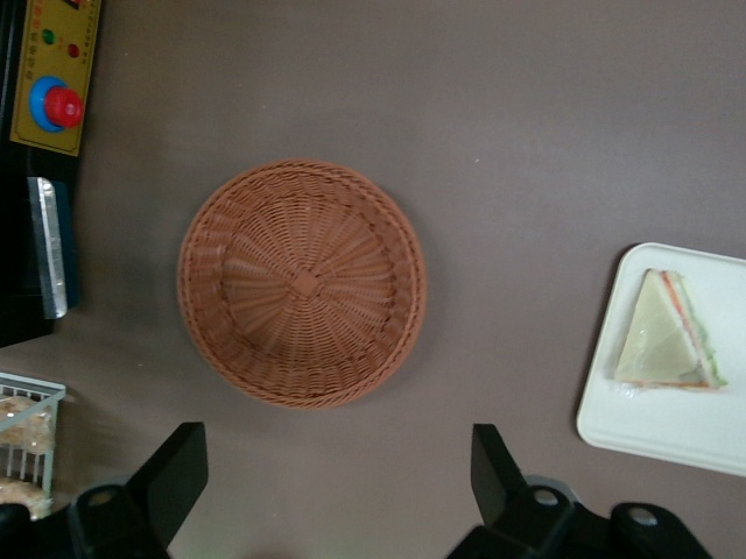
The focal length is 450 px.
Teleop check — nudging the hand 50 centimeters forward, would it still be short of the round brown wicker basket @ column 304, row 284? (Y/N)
N
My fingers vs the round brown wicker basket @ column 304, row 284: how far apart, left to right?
7.5 centimeters left
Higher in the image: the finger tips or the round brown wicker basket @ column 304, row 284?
the round brown wicker basket @ column 304, row 284
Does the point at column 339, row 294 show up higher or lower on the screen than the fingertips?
higher
